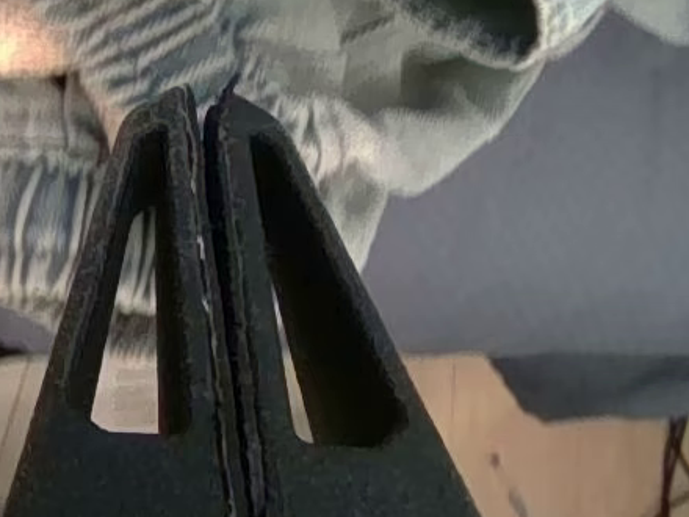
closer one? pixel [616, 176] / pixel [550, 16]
Pixel [550, 16].
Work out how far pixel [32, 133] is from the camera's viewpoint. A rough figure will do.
233 mm.
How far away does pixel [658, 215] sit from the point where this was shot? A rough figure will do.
461 mm.
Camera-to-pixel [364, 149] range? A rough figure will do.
257 mm.
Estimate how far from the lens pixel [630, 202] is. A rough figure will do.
449 mm.
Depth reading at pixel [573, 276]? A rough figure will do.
454 mm.
